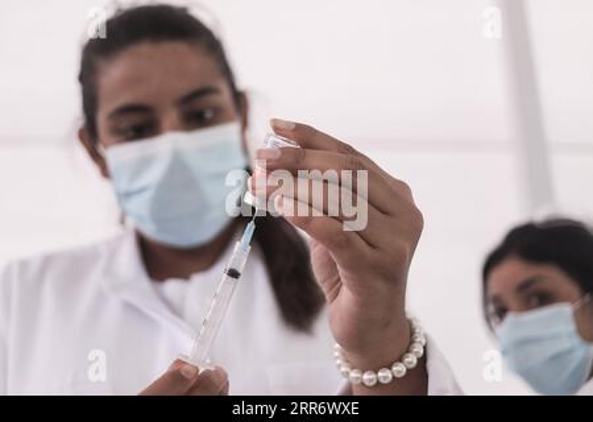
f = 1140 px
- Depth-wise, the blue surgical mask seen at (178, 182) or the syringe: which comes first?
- The syringe
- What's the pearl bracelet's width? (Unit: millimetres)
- About 58 mm
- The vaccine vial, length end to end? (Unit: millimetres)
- About 48 mm
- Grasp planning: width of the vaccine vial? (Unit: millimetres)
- About 22 mm
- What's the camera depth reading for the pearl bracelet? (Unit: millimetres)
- About 749 mm
